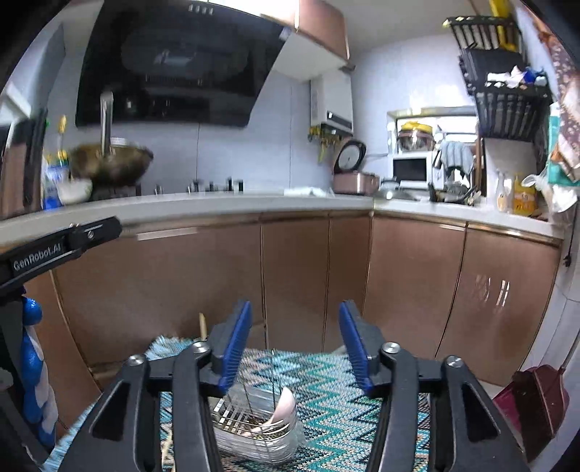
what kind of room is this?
a kitchen
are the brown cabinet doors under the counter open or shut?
shut
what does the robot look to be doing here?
It seems to be handling utensils at the white basket between the grippers, maybe sorting or putting them away.
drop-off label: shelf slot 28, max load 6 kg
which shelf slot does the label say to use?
The label says shelf slot 28.
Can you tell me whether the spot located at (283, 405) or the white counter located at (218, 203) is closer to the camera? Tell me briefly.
Going with the spot located at (283, 405).
